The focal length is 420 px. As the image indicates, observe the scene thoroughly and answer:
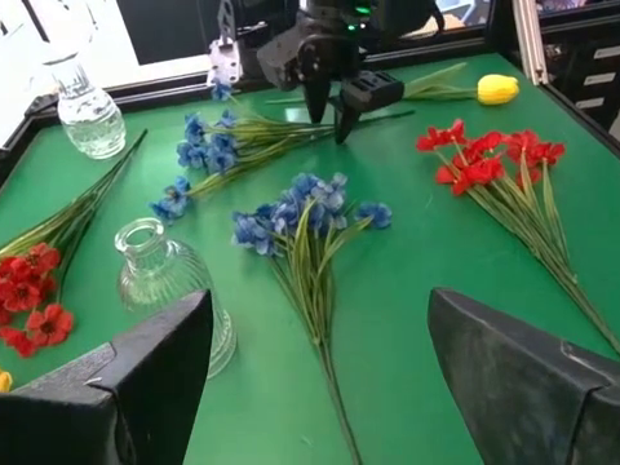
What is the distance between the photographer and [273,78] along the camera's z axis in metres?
0.42

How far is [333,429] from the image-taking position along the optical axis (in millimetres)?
278

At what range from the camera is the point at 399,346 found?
31.8 centimetres

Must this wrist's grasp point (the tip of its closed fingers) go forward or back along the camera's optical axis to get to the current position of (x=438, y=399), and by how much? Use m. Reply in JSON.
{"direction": "forward", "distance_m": 0.177}

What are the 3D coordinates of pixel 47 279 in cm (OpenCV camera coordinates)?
(-24.6, 4.4, 37.3)

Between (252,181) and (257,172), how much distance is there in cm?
1.8

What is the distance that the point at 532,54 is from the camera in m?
0.59

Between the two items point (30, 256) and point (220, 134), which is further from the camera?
point (220, 134)

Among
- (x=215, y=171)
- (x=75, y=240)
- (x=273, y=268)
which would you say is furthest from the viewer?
(x=215, y=171)

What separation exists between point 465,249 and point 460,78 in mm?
341

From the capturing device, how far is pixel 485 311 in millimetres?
91

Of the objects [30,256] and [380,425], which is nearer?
[380,425]

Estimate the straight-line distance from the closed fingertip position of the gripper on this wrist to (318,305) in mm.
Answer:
232

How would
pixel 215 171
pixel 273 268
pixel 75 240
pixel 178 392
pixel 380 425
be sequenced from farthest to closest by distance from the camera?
1. pixel 215 171
2. pixel 75 240
3. pixel 273 268
4. pixel 380 425
5. pixel 178 392

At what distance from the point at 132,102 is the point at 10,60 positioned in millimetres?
3760

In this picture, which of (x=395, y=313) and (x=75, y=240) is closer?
(x=395, y=313)

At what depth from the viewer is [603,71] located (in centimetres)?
69.5

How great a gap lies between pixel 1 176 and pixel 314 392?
524 millimetres

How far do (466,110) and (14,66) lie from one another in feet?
13.03

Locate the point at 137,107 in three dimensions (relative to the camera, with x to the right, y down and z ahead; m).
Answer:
(-0.274, -0.198, 0.646)

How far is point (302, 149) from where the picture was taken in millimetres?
526

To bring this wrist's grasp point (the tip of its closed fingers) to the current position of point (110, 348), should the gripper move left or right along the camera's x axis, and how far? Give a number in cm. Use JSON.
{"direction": "left", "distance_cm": 3.7}

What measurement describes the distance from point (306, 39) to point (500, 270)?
275 mm

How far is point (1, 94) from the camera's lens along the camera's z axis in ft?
9.56

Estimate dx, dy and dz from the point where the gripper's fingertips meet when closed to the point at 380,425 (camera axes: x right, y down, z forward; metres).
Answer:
(0.043, 0.107, 0.168)

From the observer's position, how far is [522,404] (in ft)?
0.24

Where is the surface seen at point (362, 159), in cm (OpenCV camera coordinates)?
(6.0, -8.5, 49.6)
